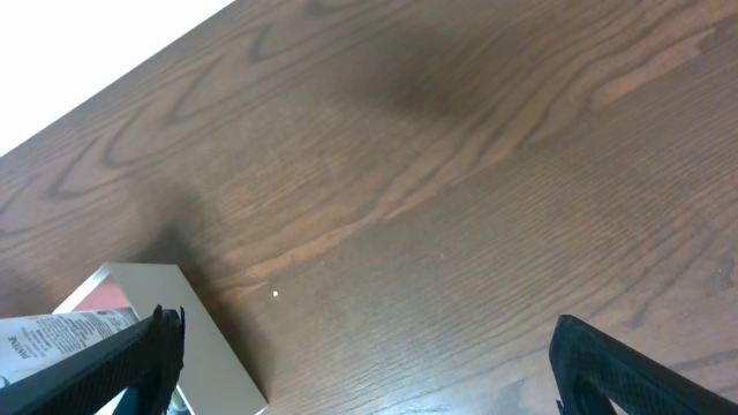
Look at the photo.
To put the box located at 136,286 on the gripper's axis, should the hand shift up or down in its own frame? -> down
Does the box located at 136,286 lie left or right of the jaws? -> left
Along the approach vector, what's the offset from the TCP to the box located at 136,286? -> about 21.6 centimeters
